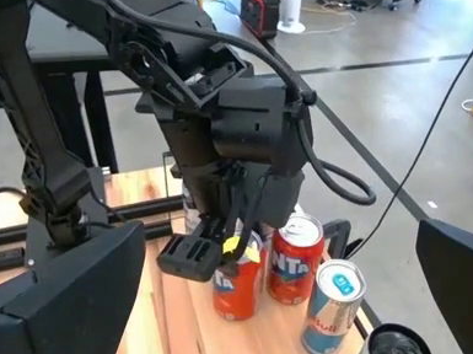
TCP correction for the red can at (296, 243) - right: 4.5 centimeters; down: 19.6 centimeters
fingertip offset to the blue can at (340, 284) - right: 8.6 centimeters; down: 20.8 centimeters; forward: 25.0 centimeters
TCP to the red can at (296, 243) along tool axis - 31.1 centimeters
